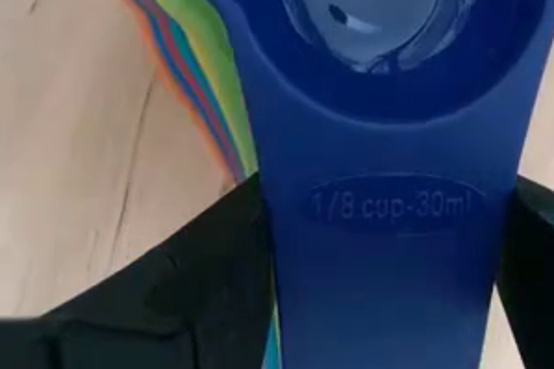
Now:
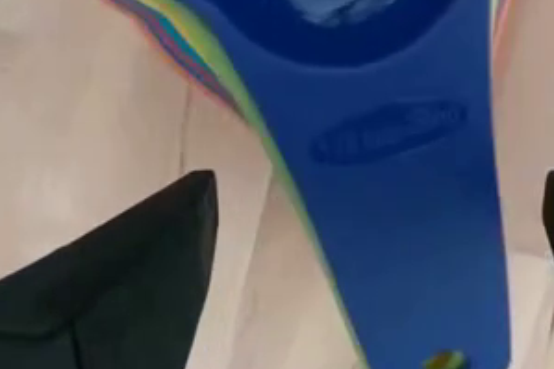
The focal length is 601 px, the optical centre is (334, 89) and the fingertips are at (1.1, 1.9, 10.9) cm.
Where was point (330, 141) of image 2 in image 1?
[325, 199]
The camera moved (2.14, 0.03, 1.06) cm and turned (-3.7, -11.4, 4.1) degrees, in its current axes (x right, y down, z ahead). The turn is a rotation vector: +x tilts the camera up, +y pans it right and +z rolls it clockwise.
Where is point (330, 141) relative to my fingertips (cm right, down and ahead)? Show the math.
In image 1: (325, 199)
Lens distortion: small
Without the rotation = (325, 199) rotated by (3.7, 11.4, -4.1) degrees = (452, 157)
Disparity in x = 452 - 330 = 122 px
Pixels from centre = 452 - 334 = 118 px
Depth = (focal length * move right - pixels from centre * move ahead) / disparity = (601 * 2.14 - 118 * 1.06) / 122 = (1286.14 - 125.08) / 122 = 1161.06 / 122 = 9.5 cm
Right of the camera = (x - centre x) * depth / focal length = (330 - 334) * 9.5 / 601 = -0.1 cm
Down from the camera = (y - centre y) * depth / focal length = (141 - 89) * 9.5 / 601 = 0.8 cm
From the fingertips = (right, down, depth) - fingertips = (-0.1, 0.8, 9.5) - (1.1, 1.9, 10.9) = (-1.2, -1.1, -1.4) cm
Between the fingers? maybe
